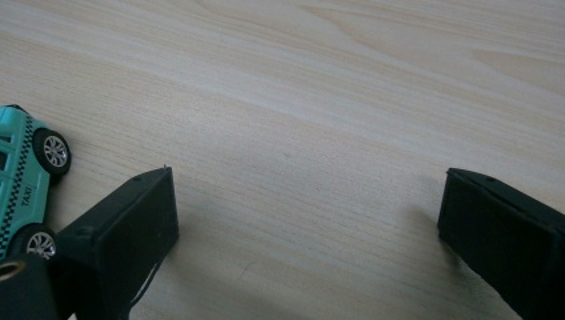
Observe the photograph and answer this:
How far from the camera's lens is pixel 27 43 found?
0.467 ft

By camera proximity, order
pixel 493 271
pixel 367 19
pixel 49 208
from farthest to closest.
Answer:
pixel 367 19 → pixel 49 208 → pixel 493 271

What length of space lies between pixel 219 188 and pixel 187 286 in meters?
0.034

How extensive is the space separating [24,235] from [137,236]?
4.7cm

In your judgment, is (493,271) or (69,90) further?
(69,90)

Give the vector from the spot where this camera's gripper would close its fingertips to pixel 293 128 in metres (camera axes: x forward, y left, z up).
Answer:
(0.006, 0.004, 0.019)

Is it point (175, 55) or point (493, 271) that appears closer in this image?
point (493, 271)

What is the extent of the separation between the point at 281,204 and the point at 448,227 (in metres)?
0.053

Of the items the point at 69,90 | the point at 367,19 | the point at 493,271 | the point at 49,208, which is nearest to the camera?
the point at 493,271

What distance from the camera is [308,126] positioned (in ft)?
0.390

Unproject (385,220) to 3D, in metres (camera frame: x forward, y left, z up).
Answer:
(0.101, -0.036, -0.021)

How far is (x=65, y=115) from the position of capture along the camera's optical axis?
12.2 centimetres

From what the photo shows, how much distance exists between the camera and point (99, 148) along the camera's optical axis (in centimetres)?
11.4

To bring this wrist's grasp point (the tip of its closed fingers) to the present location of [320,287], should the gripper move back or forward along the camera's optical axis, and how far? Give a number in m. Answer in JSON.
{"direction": "back", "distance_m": 0.022}

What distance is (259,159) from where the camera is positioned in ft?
0.367

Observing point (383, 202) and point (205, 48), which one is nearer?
point (383, 202)

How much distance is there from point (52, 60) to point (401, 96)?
0.163 metres

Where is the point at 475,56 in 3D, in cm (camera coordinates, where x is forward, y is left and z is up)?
(13.7, -9.2, 4.9)

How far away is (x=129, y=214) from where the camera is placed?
0.061 meters

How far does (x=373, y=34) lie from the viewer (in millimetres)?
145

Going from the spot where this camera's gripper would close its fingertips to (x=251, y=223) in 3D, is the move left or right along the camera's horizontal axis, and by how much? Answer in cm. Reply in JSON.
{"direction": "left", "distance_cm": 1.9}

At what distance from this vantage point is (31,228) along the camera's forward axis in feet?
0.279

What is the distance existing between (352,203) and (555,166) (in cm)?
8.1

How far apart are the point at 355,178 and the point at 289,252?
0.036m

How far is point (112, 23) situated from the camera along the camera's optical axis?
0.489ft

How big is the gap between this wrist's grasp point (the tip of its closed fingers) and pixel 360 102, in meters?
0.042

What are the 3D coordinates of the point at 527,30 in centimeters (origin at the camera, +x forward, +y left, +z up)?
(14.6, -12.4, 6.6)
